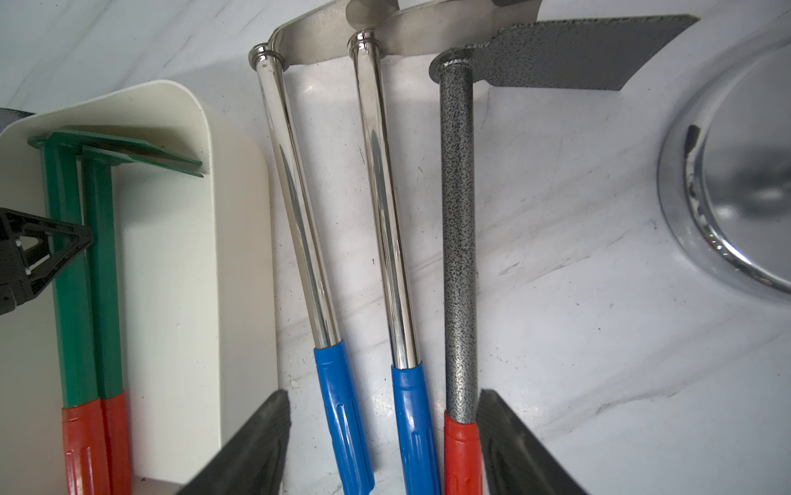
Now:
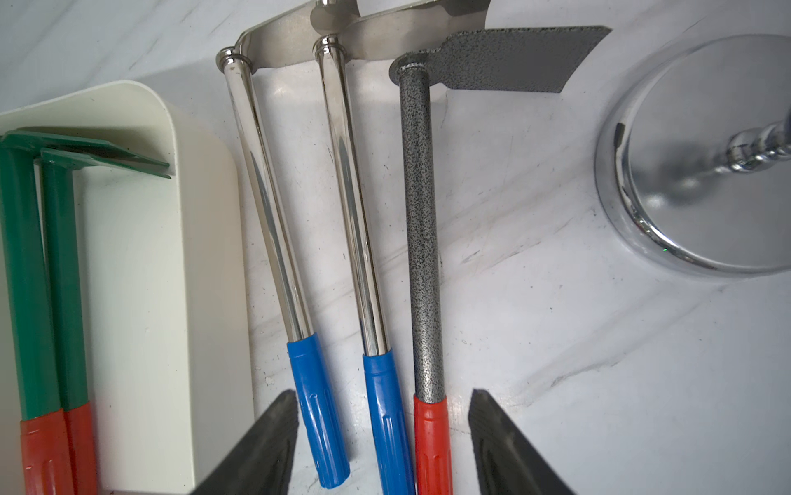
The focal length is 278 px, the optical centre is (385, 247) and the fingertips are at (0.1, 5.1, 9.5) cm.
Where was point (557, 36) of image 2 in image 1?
[629, 27]
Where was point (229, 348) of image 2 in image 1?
[257, 351]
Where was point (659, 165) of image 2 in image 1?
[734, 172]
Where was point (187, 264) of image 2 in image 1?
[219, 266]
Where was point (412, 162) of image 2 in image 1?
[452, 166]
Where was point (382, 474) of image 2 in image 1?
[408, 489]
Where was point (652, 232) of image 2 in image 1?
[725, 249]
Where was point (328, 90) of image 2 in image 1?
[363, 88]
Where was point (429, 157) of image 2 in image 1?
[470, 162]
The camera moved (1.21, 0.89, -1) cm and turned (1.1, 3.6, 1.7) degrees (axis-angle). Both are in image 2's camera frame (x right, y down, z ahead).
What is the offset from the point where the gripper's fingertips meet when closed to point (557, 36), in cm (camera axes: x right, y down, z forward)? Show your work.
Match in image 1: (629, 27)
Lens distortion: small
Without the rotation = (629, 27) rotated by (-1.1, -3.6, -1.7) degrees = (590, 40)
Disparity in x = 590 - 557 = 33 px
Pixels from centre = 590 - 385 = 205 px
Depth = (focal length * move right - pixels from centre * move ahead) / disparity = (278 * 1.21 - 205 * (-1)) / 33 = (336.38 - (-205)) / 33 = 541.38 / 33 = 16.4 cm
Right of the camera ~ 10.2 cm
Down from the camera ~ -11.7 cm
Offset = (right, down, depth) - fingertips = (10.2, -11.7, 16.4) - (0.1, 5.1, 9.5) = (10.1, -16.8, 6.9) cm
Between the fingers? no
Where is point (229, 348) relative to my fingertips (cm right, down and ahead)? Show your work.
Match in image 1: (257, 351)
Lens distortion: small
Without the rotation = (257, 351) rotated by (-1.1, -3.6, -1.7) degrees = (237, 365)
Disparity in y = 365 - 348 = 17 px
Pixels from centre = 365 - 247 = 118 px
Depth = (focal length * move down - pixels from centre * move ahead) / disparity = (278 * 0.89 - 118 * (-1)) / 17 = (247.42 - (-118)) / 17 = 365.42 / 17 = 21.5 cm
Right of the camera ~ -12.0 cm
Down from the camera ~ 7.3 cm
Offset = (right, down, depth) - fingertips = (-12.0, 7.3, 21.5) - (0.1, 5.1, 9.5) = (-12.1, 2.2, 12.0) cm
Between the fingers? no
